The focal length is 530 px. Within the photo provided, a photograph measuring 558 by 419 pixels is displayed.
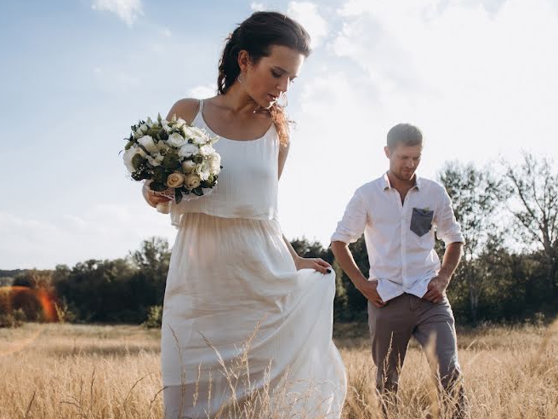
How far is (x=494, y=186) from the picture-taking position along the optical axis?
2977 cm

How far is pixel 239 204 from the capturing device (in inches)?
117

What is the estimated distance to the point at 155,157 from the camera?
2739 mm

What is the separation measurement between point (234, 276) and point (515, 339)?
37.3 ft

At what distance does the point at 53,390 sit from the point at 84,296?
1897 inches

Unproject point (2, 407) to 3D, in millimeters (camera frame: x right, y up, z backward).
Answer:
(-2088, -1495, -3938)

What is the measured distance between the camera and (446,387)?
3.58m

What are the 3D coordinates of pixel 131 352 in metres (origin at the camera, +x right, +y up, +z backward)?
(-4.71, -4.55, -16.76)

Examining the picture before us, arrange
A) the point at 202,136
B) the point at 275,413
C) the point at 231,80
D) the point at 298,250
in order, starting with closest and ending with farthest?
the point at 275,413
the point at 202,136
the point at 231,80
the point at 298,250

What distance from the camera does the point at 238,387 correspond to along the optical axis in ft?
9.47

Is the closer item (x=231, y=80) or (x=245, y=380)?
(x=245, y=380)

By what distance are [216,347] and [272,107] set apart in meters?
1.53

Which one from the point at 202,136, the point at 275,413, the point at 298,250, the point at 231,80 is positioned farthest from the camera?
the point at 298,250

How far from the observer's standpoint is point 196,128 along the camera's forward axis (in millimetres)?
2887

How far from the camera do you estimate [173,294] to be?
2.94 meters

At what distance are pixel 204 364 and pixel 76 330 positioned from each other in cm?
2942

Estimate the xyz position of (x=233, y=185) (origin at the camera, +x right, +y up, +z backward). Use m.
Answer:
(-0.26, 0.14, -2.99)

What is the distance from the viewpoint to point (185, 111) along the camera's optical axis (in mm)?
3211

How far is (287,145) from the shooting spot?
3.51 meters

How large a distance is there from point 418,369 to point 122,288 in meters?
45.8

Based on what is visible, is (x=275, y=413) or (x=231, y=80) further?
(x=231, y=80)

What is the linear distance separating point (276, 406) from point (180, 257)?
39.2 inches

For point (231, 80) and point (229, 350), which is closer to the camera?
point (229, 350)
